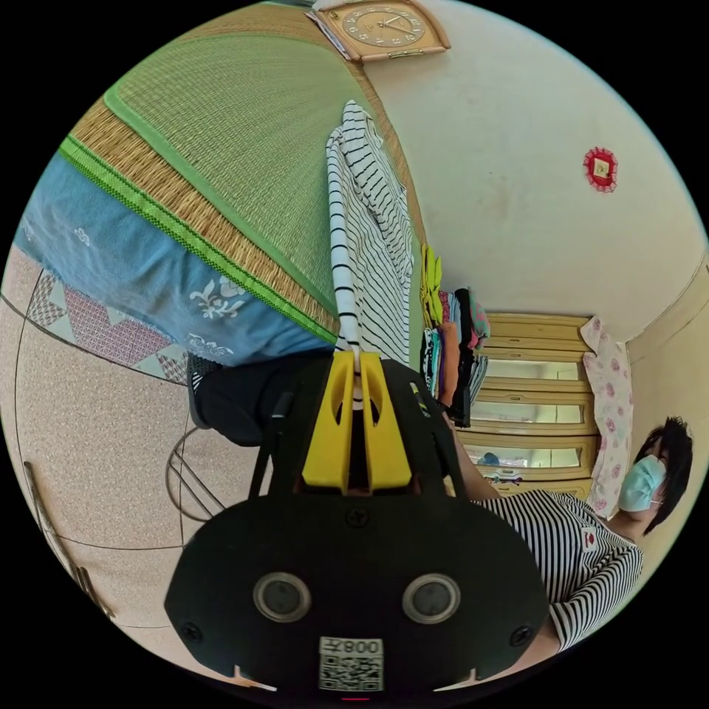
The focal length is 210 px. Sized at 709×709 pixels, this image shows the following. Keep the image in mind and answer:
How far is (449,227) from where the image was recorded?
979mm

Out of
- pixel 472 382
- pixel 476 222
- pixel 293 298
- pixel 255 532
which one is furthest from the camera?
pixel 472 382

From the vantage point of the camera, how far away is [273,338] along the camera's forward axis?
0.795 feet

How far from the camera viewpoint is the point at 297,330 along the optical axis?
0.772 ft

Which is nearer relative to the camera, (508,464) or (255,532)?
(255,532)

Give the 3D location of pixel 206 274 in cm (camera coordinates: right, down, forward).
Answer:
(-12.2, -7.0, 13.3)

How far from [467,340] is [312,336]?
1.282 meters

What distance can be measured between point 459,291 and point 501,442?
118.5 cm

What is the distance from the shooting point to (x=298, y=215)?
19.6 centimetres

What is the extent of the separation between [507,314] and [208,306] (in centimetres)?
204.4

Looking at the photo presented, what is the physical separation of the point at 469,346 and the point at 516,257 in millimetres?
689

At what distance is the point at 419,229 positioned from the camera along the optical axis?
892 mm

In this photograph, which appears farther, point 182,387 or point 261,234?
point 182,387

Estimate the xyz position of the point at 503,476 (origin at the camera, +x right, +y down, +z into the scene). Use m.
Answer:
(1.120, 0.885, 1.202)

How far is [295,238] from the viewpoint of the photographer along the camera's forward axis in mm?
195

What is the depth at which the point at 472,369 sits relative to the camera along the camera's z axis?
119.2 cm

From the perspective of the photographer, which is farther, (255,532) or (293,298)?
(293,298)

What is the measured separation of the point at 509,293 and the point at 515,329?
12.77 inches

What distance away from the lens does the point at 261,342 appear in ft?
0.795

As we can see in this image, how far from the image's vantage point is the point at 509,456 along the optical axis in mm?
1250

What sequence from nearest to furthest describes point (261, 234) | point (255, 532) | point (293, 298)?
point (255, 532), point (261, 234), point (293, 298)

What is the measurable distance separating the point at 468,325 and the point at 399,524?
56.01 inches

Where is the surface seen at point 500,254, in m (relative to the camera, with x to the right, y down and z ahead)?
(0.915, -0.676, 1.033)
